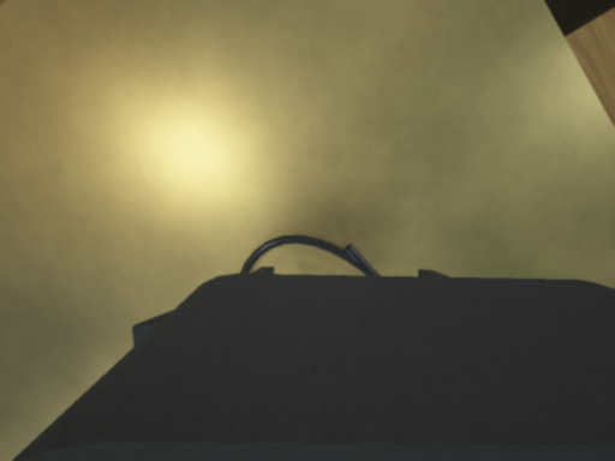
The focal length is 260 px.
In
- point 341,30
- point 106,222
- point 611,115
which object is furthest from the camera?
point 611,115

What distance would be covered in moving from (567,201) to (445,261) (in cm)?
9.7

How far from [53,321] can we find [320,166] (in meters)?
0.245

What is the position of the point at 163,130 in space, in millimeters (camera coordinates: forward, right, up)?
(181, -102, 71)

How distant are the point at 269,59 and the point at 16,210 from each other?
21.8 centimetres

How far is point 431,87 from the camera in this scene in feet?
0.575

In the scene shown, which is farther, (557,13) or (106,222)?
(557,13)

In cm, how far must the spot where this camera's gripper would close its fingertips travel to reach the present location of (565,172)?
17.6

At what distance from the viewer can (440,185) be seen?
18.6 cm

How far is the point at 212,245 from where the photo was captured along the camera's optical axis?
0.194 meters

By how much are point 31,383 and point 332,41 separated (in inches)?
14.13

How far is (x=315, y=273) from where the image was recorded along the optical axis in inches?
7.76

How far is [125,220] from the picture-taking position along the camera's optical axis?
0.629 ft

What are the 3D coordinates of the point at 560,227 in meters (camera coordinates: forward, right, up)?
(0.190, 0.188, 0.002)

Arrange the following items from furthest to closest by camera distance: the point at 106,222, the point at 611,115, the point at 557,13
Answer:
the point at 611,115
the point at 557,13
the point at 106,222

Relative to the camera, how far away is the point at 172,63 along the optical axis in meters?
0.174

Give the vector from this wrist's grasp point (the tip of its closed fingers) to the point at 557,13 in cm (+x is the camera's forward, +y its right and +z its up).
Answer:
(13.7, 26.5, 27.6)

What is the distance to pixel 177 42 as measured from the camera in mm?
172

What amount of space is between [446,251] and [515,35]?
0.151 m

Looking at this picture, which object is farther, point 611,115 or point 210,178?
point 611,115

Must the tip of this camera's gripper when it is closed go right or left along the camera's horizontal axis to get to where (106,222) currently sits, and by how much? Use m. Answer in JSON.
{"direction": "left", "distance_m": 0.175}

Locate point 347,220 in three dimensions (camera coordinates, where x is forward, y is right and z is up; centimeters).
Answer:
(19.0, 3.0, 0.8)

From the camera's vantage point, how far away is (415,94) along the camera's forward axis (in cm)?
17.6

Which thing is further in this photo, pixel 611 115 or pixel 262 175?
pixel 611 115

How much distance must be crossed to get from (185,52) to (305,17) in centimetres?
8.4

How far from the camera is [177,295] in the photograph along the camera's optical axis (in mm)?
201
